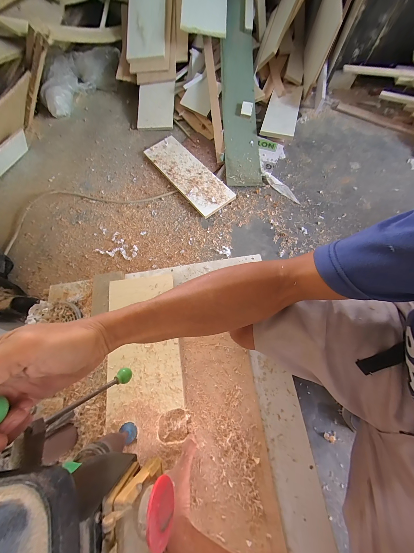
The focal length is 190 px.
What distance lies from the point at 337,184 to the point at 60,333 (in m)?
1.060

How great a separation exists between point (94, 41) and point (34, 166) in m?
0.700

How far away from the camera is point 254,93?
93.2cm

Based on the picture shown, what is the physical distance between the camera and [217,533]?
332 millimetres

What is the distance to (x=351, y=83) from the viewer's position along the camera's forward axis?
89.4cm

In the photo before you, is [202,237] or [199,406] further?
[202,237]

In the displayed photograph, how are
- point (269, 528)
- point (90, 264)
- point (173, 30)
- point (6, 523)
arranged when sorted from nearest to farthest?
point (6, 523) < point (269, 528) < point (90, 264) < point (173, 30)

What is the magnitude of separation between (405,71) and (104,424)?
61.95 inches

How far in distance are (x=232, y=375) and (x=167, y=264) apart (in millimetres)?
477

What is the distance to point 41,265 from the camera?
29.90 inches

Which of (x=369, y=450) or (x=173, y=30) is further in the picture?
(x=173, y=30)

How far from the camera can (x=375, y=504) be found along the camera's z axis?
11.60 inches

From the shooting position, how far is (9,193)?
891mm

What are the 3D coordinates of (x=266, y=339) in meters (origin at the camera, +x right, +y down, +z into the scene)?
(0.094, 0.100, 0.305)

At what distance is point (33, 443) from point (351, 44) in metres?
1.442

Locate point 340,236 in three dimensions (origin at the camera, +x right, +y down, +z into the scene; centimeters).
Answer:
(52.0, -15.7, 75.1)

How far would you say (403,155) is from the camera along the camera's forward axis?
84.0cm

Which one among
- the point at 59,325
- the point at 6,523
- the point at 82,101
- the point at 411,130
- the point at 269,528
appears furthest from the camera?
the point at 82,101

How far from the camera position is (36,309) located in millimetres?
470

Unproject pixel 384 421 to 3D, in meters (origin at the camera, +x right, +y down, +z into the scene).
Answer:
(0.295, 0.240, 0.321)

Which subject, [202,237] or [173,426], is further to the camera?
[202,237]

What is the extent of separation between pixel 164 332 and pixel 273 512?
40.3 cm

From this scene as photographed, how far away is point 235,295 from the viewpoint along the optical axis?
23.7 centimetres
